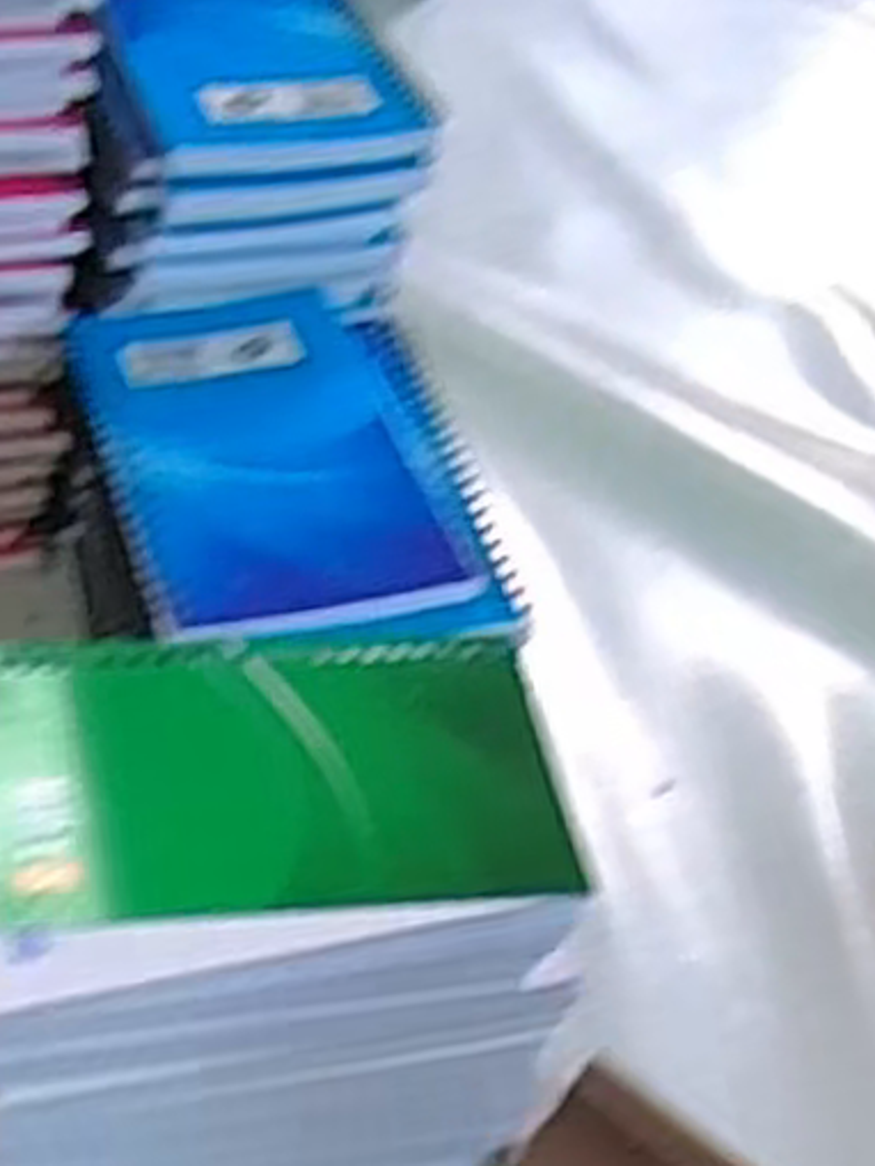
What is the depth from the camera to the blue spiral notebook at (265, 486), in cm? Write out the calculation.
Opposite edges: (73, 326), (519, 623)
Real size across the view ≈ 14.5 cm
Size in pixels = √((519 − 73)² + (623 − 326)²) = 536 px
Focal length ≈ 1720 px
Distance = focal length × real size ÷ size in pixels = 1720 × 14.5 ÷ 536 = 46.5 cm
